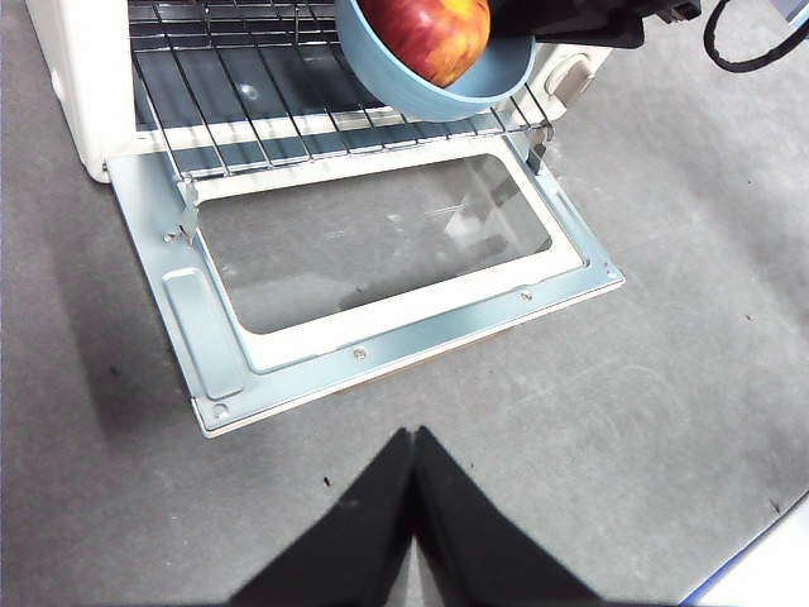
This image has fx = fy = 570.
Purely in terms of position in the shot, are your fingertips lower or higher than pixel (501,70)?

lower

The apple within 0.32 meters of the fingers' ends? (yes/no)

yes

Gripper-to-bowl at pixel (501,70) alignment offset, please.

right 0.051 meters, up 0.082 meters

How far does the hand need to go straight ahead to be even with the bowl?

0.268 meters

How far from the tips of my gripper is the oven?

0.283 meters

